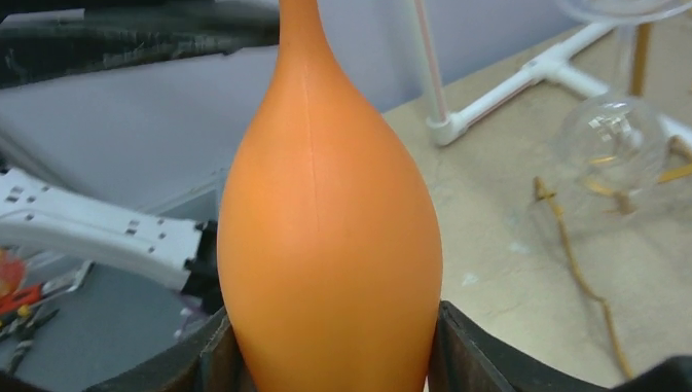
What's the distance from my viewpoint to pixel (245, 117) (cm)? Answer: Approximately 71.9 cm.
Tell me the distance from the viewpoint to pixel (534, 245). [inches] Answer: Around 20.2 in.
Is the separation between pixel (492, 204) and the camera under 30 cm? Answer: No
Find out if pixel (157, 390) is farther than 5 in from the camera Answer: No
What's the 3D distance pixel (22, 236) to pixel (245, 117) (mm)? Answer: My estimate is 372 mm.
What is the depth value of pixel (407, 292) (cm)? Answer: Close to 10.4 cm.
